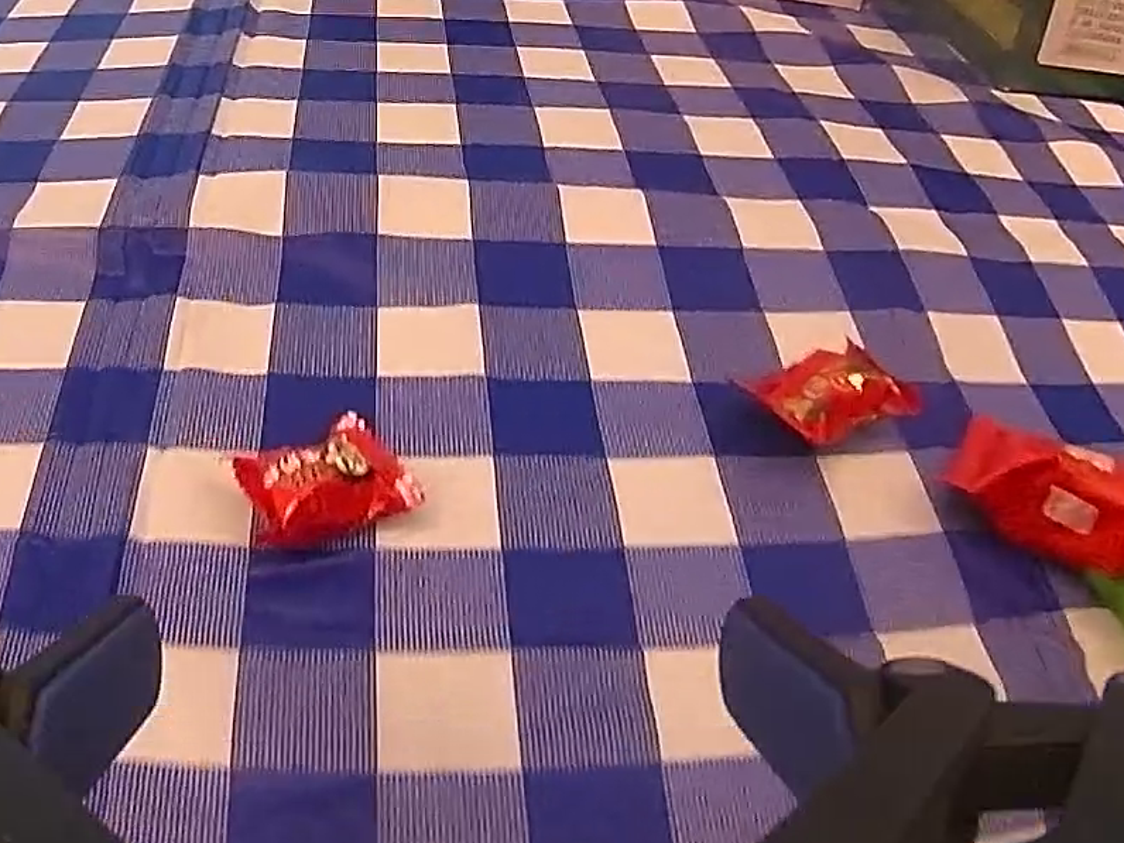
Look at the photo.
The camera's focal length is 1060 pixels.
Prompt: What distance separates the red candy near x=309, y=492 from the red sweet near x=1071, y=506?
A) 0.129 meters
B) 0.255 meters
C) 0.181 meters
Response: C) 0.181 meters

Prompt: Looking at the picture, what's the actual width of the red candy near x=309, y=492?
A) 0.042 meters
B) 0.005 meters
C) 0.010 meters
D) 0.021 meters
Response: D) 0.021 meters

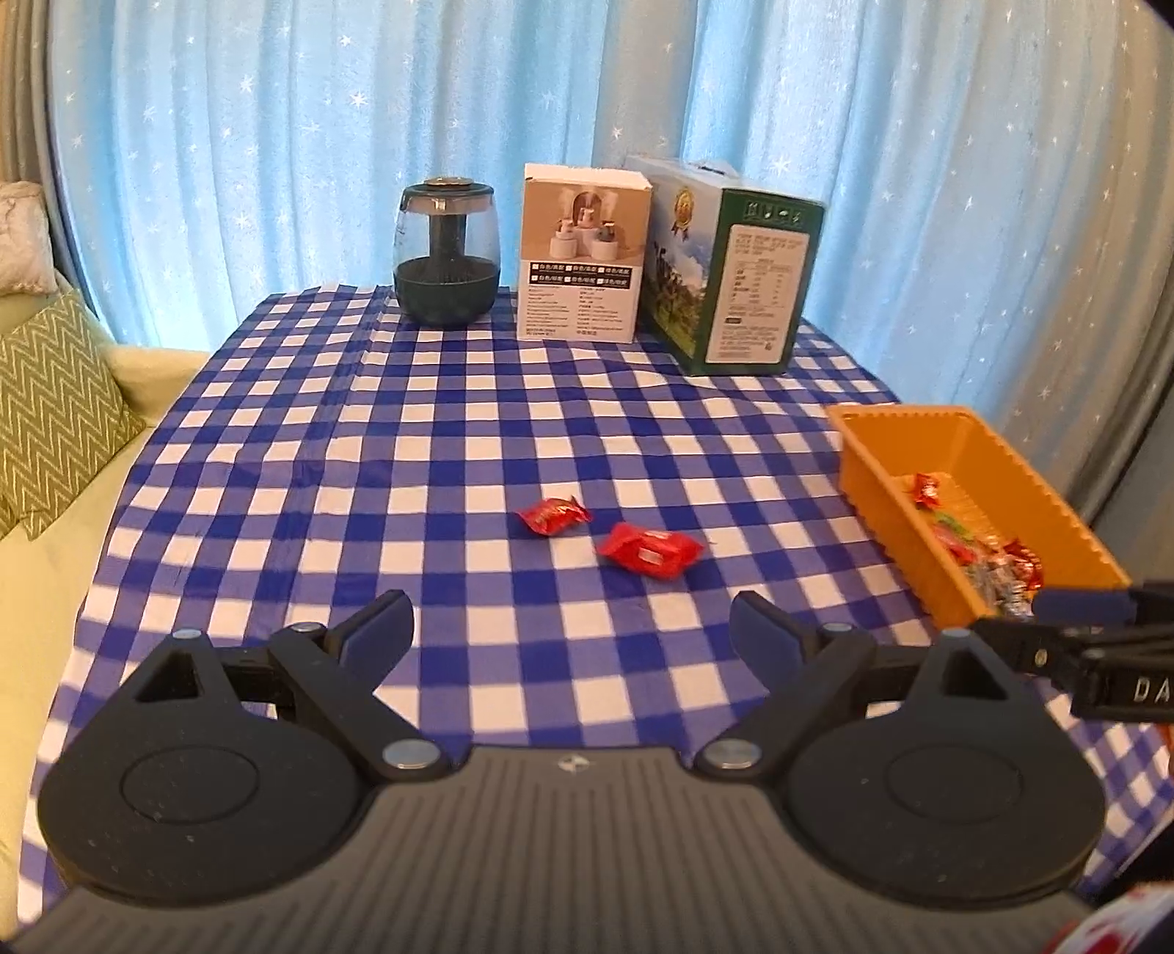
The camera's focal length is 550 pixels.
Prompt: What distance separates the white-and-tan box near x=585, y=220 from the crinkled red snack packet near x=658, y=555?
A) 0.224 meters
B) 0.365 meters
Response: B) 0.365 meters

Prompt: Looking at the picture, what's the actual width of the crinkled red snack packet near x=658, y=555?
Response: 0.028 meters

